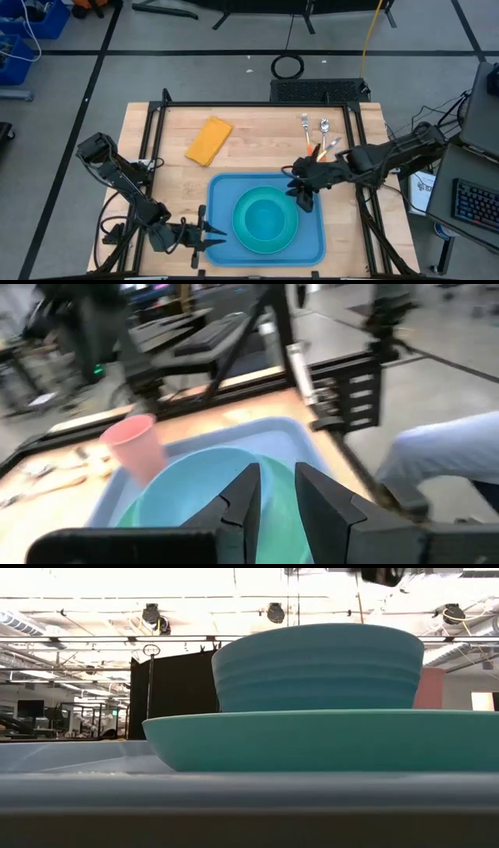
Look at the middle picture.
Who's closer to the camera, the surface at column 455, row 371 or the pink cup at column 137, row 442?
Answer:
the pink cup at column 137, row 442
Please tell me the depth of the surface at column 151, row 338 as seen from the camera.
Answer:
107.3 cm
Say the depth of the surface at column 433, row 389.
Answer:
202.2 cm
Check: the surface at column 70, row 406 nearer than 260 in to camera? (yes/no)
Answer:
yes
